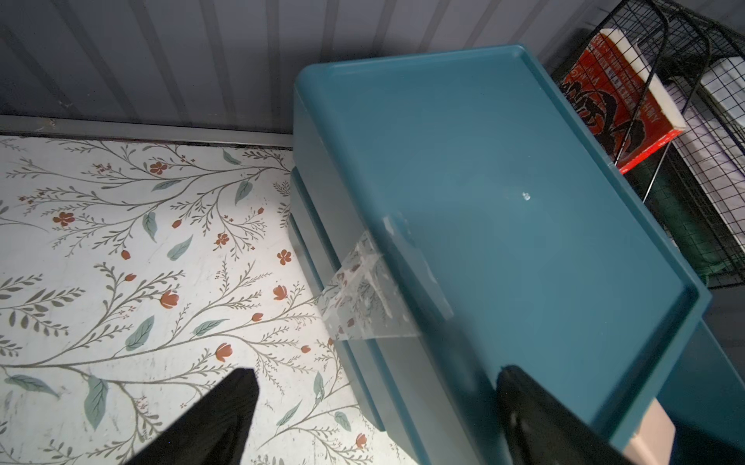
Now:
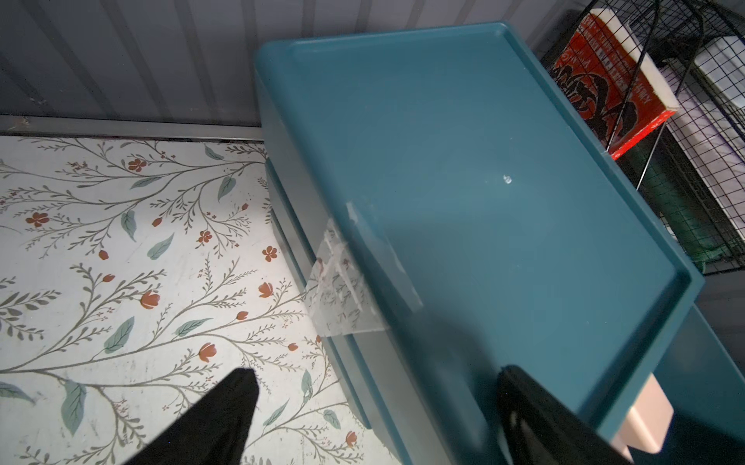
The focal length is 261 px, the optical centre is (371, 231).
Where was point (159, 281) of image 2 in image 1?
[178, 281]
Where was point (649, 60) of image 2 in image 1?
[657, 80]
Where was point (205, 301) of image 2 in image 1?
[222, 302]
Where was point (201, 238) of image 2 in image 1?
[219, 241]
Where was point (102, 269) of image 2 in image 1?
[124, 268]
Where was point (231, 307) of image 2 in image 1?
[246, 308]
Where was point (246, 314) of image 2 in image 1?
[261, 316]
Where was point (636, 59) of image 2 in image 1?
[644, 79]
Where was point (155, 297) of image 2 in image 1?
[174, 296]
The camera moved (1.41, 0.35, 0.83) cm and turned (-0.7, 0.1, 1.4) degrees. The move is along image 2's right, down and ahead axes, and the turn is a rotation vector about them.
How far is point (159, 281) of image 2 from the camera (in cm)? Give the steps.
In image 1: (178, 281)
Lens distortion: small
Without the rotation = (178, 281) rotated by (0.7, -0.1, -1.4) degrees = (179, 282)
Disparity in x = 179 − 159 = 20 px
Pixels from centre = 179 − 371 = -192 px
Depth = (focal length × move right − pixels from centre × move ahead) ÷ disparity = (261 × 1.41 − (-192) × 0.83) ÷ 20 = (368.01 − (-159.36)) ÷ 20 = 527.37 ÷ 20 = 26.4 cm
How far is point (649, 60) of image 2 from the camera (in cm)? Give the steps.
In image 1: (657, 80)
Lens distortion: small, but non-square pixels can throw off triangulation
Estimated depth ≈ 25.5 cm
